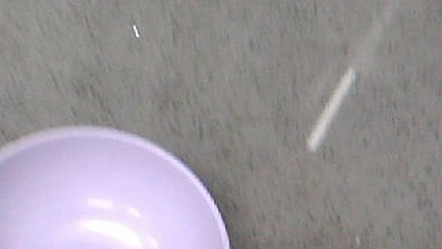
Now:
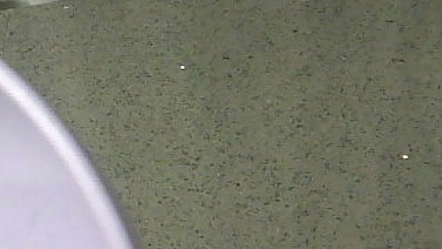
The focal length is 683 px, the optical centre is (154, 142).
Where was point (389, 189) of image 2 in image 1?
[290, 42]
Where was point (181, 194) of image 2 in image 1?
[69, 18]
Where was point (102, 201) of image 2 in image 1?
moved
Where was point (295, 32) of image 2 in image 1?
out of view
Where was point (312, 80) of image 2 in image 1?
out of view
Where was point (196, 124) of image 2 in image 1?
out of view
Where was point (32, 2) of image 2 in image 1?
out of view
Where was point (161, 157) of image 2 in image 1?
out of view
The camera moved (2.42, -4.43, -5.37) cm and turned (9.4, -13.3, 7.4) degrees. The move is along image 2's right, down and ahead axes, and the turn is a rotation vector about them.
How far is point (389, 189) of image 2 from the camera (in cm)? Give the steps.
In image 1: (290, 42)
Lens distortion: small
Without the rotation = (290, 42) rotated by (-9.4, 13.3, -7.4) degrees = (455, 123)
Shift in x = 455 − 389 = 66 px
Pixels from centre = 455 − 154 = 301 px
Depth = (focal length × move right − pixels from centre × move ahead) ÷ shift = (683 × 2.42 − 301 × (-5.37)) ÷ 66 = (1652.86 − (-1616.37)) ÷ 66 = 3269.23 ÷ 66 = 49.5 cm
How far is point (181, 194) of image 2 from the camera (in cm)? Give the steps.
In image 1: (69, 18)
Lens distortion: small
Without the rotation = (69, 18) rotated by (-9.4, 13.3, -7.4) degrees = (220, 133)
Shift in y = 133 − 194 = -61 px
Pixels from centre = 133 − 142 = -9 px
Depth = (focal length × move down − pixels from centre × move ahead) ÷ shift = (683 × (-4.43) − (-9) × (-5.37)) ÷ (-61) = (-3025.69 − 48.33) ÷ (-61) = -3074.02 ÷ (-61) = 50.4 cm
